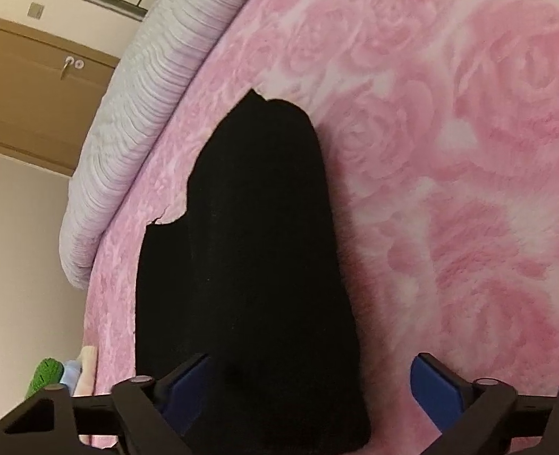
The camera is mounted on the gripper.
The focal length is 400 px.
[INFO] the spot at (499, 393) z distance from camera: 7.8 cm
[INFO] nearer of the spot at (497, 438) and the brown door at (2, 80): the spot at (497, 438)
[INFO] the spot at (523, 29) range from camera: 15.6 cm
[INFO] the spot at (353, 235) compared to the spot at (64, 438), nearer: the spot at (64, 438)
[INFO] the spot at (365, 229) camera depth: 21.2 cm
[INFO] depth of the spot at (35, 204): 206.3 cm
